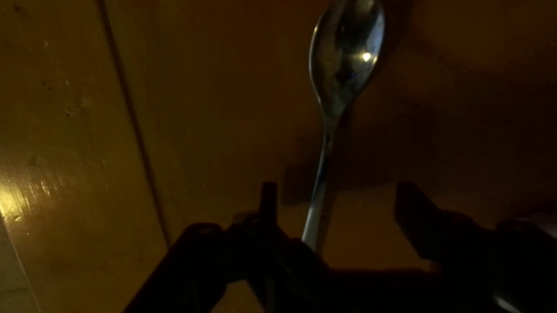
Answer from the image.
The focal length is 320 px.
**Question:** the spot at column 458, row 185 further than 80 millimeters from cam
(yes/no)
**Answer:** Yes

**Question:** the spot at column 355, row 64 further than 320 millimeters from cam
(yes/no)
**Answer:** No

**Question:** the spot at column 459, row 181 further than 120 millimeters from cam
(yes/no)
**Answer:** Yes

